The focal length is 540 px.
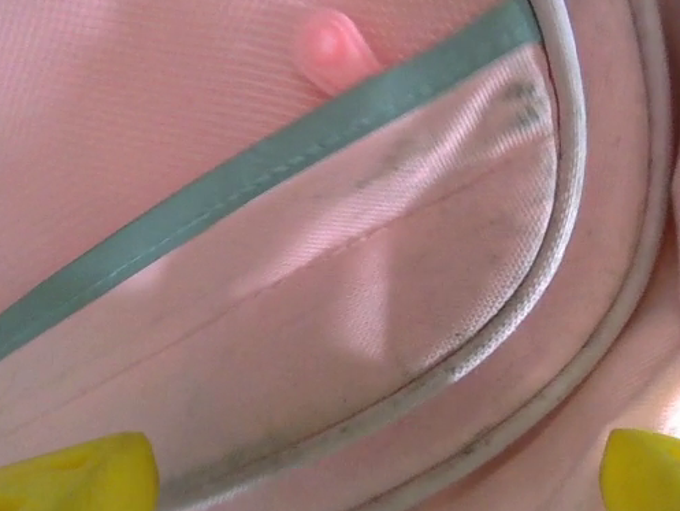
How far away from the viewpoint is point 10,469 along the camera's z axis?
0.261 ft

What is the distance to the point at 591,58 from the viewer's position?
111mm

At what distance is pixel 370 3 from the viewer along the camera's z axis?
0.346ft

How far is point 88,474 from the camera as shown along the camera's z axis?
0.254ft

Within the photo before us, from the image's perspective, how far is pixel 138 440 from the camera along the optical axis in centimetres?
9.2

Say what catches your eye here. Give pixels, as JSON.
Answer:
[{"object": "student bag", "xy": [274, 344]}, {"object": "grey strip", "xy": [274, 171]}]

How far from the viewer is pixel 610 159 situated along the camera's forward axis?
0.372 feet

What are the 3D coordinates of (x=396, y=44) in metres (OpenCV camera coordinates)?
(0.011, -0.041, 0.105)

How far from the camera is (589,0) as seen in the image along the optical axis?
4.31 inches

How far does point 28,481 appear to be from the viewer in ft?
0.249
